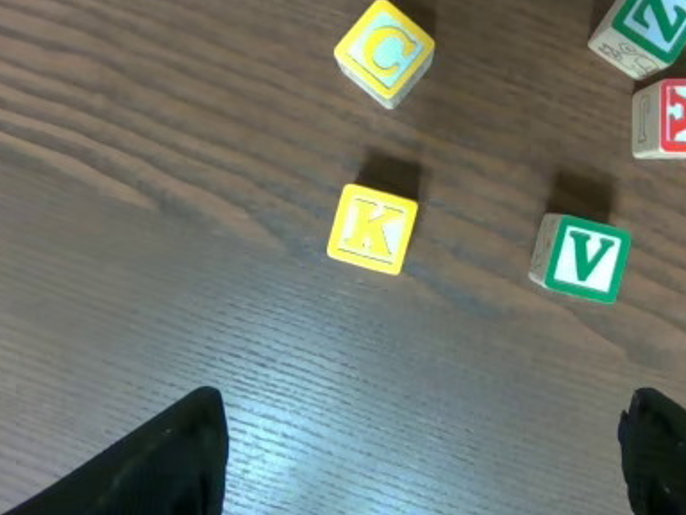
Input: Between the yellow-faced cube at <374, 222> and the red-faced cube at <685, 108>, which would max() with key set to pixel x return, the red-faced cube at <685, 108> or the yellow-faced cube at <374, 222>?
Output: The red-faced cube
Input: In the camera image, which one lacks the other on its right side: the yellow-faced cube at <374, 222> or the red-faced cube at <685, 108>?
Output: The red-faced cube
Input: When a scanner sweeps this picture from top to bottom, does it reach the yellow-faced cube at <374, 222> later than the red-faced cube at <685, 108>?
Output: Yes
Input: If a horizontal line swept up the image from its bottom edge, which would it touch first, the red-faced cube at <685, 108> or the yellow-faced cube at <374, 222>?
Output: The yellow-faced cube
